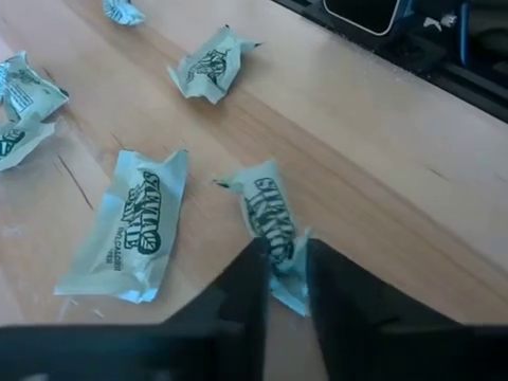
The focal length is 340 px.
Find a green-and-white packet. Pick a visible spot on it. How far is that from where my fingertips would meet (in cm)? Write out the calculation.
Where the fingertips would meet: pixel (288, 253), depth: about 11.0 cm
Green-and-white packet: pixel (255, 183), depth: about 11.3 cm
Ahead = object depth - fingertip depth = 11.3 - 11.0 = 0.3 cm
Right of the fingertips: about -1.1 cm
Down from the fingertips: about -2.2 cm
Distance = sqrt(ahead^2 + right^2 + down^2) = sqrt(0.3^2 + (-1.1)^2 + (-2.2)^2) = 2.5 cm
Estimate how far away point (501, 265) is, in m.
0.11
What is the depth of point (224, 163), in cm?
13.7
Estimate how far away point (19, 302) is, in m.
0.11
